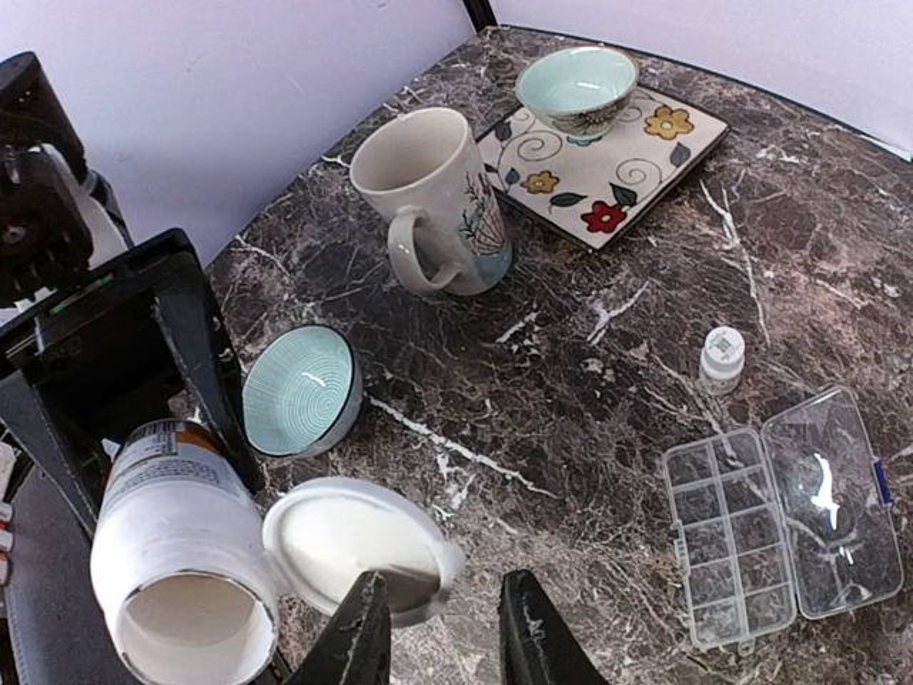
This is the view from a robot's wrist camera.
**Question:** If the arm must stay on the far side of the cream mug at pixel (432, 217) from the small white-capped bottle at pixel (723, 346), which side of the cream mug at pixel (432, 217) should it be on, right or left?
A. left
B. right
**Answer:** A. left

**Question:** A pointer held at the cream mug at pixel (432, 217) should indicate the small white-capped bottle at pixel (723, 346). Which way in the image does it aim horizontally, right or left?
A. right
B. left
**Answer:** A. right

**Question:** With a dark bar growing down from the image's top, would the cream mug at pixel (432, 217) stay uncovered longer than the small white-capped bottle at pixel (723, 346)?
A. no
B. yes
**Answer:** A. no

